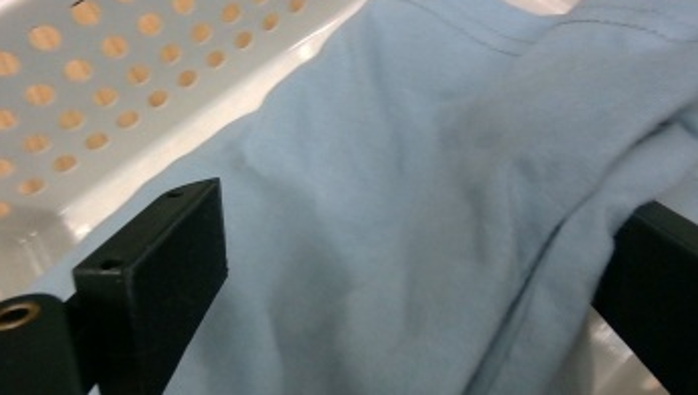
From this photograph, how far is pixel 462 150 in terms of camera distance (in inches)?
4.50

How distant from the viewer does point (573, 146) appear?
0.09 m

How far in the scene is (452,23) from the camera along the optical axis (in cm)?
16.3

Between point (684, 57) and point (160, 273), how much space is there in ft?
0.36

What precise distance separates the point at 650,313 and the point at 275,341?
7.5 centimetres

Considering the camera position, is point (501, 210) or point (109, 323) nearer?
point (109, 323)

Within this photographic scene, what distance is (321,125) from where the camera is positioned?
0.16 m

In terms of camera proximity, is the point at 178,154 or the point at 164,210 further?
the point at 178,154

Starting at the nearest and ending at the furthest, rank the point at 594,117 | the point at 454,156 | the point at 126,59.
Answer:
the point at 594,117 → the point at 454,156 → the point at 126,59

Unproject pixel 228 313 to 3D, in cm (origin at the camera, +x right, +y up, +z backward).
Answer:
(-2.9, -2.8, -10.8)

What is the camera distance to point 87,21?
0.15 metres

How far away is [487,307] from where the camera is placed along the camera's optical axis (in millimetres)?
83

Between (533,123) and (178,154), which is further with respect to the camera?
(178,154)

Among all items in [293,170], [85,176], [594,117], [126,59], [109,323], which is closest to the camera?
[109,323]

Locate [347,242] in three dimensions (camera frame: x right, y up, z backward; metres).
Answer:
(0.000, -0.012, -0.119)

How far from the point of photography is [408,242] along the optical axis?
10.9 centimetres

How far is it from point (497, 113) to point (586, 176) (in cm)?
3.5

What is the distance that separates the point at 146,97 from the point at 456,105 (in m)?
0.13

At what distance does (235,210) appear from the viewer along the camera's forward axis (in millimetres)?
134

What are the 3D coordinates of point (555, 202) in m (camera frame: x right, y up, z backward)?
(0.040, -0.001, -0.084)

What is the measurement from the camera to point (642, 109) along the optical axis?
85 mm

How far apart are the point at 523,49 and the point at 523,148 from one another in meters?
0.08

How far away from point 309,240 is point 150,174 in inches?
4.40
